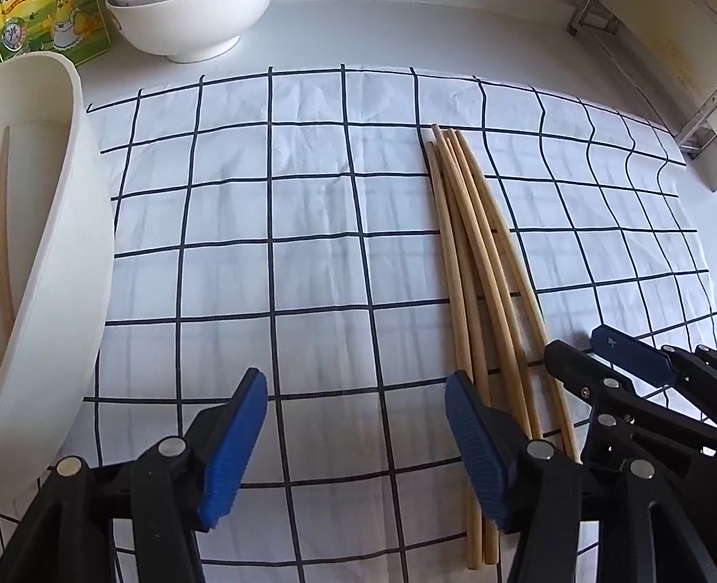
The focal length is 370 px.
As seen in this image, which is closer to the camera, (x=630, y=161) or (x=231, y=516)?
(x=231, y=516)

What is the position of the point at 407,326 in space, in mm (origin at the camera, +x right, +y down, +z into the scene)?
(24, 17, 177)

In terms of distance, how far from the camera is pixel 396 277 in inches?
7.31

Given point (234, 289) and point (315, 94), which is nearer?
point (234, 289)

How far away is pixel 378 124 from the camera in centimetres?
21.8

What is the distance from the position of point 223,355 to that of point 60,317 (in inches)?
3.04

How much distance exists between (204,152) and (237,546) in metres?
0.21

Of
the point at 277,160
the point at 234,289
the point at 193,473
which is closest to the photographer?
the point at 193,473

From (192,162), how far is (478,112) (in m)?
0.19

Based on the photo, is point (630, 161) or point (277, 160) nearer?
point (277, 160)

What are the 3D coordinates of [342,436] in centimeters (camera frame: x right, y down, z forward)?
(-0.7, 6.4, 15.5)

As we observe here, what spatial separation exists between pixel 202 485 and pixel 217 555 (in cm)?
10.0

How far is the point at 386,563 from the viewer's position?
13.5 cm

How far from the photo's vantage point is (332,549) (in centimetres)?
13.6

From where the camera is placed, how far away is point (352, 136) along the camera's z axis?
21.3cm

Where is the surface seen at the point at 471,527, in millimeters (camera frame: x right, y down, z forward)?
(53, 110, 142)

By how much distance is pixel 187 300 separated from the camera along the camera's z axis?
0.552ft

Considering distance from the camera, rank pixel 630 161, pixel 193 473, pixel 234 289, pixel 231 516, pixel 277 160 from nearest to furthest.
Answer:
pixel 193 473, pixel 231 516, pixel 234 289, pixel 277 160, pixel 630 161

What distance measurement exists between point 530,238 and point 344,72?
15.7 cm

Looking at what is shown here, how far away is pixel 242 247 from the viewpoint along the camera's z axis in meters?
0.18

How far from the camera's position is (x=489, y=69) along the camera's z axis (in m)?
0.27

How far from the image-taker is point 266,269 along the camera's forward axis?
7.04 inches
